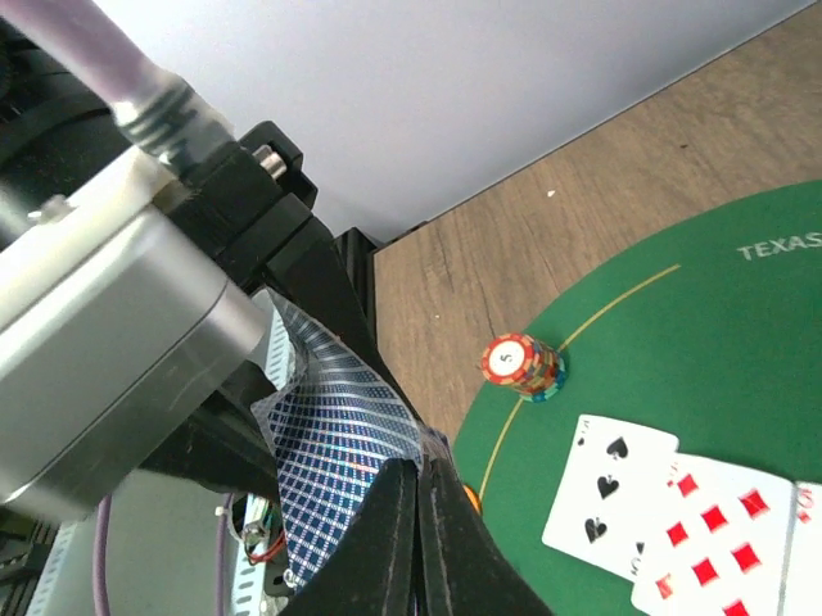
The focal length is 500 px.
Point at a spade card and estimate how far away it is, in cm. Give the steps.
Pixel: (620, 458)
Endpoints: (587, 561), (630, 423)
Size in pixels = sqrt((630 - 587)**2 + (561 - 423)**2) = 145 px
Real size ~ 8.5 cm
Depth = focal length * real size / size in pixels = 500 * 8.5 / 145 = 29.3 cm
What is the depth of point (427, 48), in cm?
47.7
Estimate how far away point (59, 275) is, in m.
0.063
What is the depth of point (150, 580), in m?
0.500
